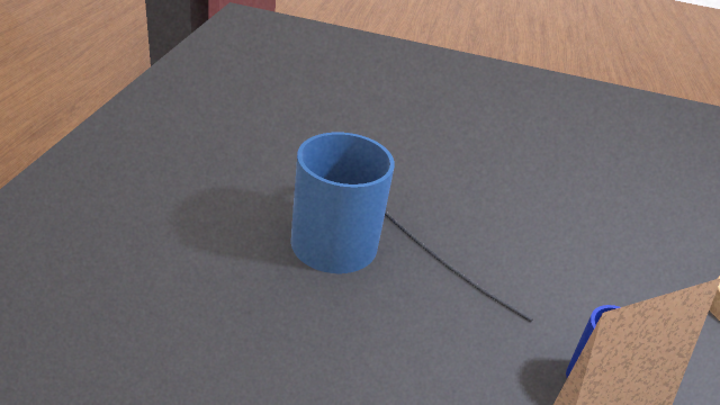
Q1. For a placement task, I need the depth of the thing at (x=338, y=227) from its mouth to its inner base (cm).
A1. 9.2

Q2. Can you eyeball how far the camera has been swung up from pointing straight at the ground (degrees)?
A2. 53

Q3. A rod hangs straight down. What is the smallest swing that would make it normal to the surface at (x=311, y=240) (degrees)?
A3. 90

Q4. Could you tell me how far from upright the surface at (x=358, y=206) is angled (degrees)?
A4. 0

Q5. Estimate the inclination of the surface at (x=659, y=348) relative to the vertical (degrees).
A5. 11

